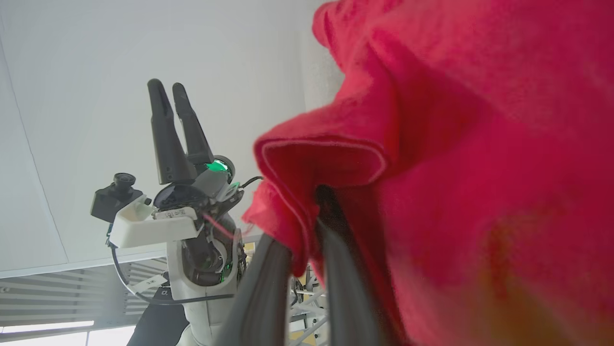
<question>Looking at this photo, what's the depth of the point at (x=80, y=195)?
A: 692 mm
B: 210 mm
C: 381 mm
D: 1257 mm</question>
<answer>A</answer>
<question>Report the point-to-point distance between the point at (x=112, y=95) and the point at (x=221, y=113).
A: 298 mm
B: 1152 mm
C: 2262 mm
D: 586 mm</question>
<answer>A</answer>
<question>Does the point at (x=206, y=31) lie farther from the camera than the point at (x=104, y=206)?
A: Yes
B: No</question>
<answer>A</answer>
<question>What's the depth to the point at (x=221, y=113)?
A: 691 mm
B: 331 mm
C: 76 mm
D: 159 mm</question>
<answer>A</answer>
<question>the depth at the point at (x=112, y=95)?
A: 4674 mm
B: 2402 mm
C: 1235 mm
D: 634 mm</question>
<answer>D</answer>
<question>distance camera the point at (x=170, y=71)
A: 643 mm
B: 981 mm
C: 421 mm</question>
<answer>A</answer>
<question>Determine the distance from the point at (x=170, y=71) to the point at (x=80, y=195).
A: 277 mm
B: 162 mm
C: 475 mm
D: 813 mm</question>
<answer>C</answer>
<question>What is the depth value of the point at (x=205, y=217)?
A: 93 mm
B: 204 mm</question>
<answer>B</answer>
